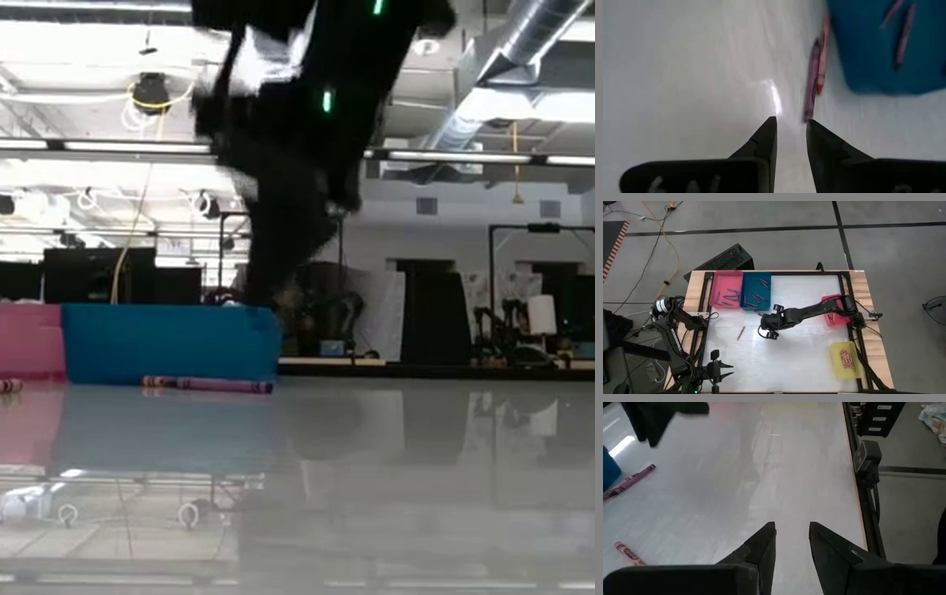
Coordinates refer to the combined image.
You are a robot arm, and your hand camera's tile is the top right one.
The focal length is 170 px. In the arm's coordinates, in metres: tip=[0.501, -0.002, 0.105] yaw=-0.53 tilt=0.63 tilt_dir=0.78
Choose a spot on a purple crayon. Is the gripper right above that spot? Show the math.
Purple crayon: pixel (811, 80)
Spot straight below the gripper: (773, 131)
Offset right in the picture ≈ 0.045 m
Offset up in the picture ≈ 0.059 m
Picture right, in the arm's axes = (cos(yaw), sin(yaw)) = (cos(-0.53), sin(-0.53)) = (0.863, -0.506)
Picture up, in the arm's axes = (-sin(yaw), cos(yaw)) = (0.506, 0.863)
Move = offset right × picture right + offset up × picture up = 0.045 × (0.863, -0.506) + 0.059 × (0.506, 0.863) = (0.069, 0.028) m
New position = tip + move = (0.501, -0.002) + (0.069, 0.028) = (0.570, 0.026) m
Length of the move = √(0.069² + 0.028²) = 0.074 m
Lined up (within 0.02 m)? 0.074 ≥ 0.02, so no
